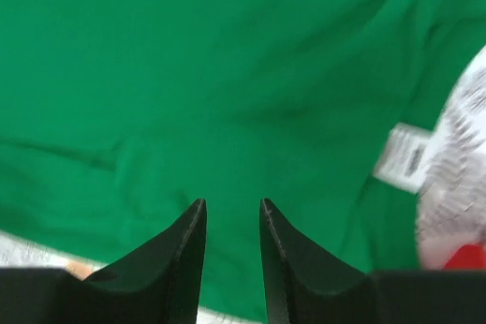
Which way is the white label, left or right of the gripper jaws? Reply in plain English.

Hmm, right.

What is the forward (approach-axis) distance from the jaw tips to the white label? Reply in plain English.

Looks like 59 millimeters.

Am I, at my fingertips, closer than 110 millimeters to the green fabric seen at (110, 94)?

No

